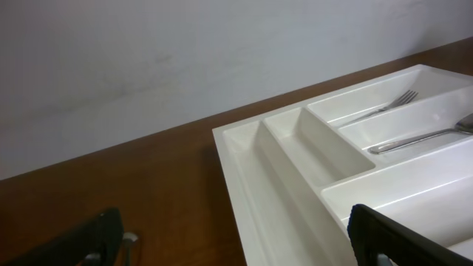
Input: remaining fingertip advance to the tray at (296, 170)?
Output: About 17 cm along the axis.
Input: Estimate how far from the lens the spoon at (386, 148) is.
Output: The spoon at (386, 148) sits about 36 cm away.
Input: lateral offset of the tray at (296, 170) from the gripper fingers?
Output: Close to 7 cm right.
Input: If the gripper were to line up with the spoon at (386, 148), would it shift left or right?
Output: I'd say right.
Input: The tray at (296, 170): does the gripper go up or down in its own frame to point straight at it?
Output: Move the gripper down.
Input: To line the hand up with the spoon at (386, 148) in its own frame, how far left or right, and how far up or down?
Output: Move 23 cm right and 11 cm down.
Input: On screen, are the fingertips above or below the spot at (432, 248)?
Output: In the image, the fingertips are above the spot at (432, 248).
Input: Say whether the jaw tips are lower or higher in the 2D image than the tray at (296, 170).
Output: The jaw tips are lower in the 2D image.
